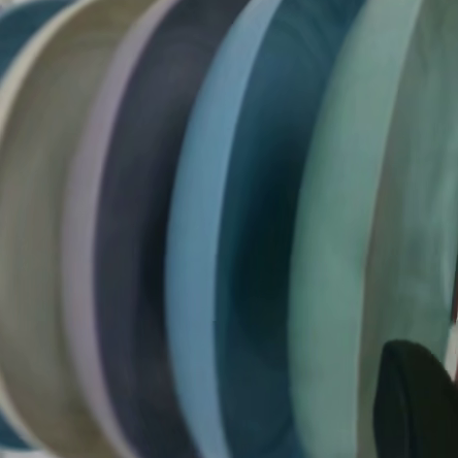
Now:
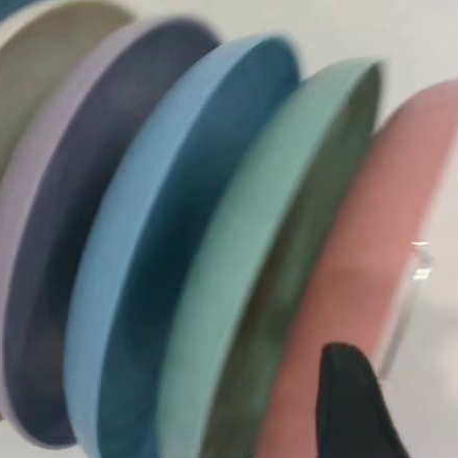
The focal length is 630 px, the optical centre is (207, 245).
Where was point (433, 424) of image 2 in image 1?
out of view
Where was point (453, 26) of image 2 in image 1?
out of view
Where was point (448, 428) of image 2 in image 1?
out of view
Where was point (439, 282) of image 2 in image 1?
out of view
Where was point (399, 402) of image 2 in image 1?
out of view
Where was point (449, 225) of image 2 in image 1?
out of view
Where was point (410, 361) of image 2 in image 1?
out of view
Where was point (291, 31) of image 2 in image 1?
out of view
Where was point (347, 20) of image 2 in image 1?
out of view
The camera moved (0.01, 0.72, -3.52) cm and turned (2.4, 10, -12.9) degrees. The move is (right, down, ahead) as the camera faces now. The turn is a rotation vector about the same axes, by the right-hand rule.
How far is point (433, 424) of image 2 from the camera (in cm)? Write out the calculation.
Same point in image 1: out of view, so can't triangulate
Estimated depth: about 36.3 cm
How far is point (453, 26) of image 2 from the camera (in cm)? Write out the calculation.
Same point in image 1: out of view, so can't triangulate
Estimated depth: about 36.6 cm
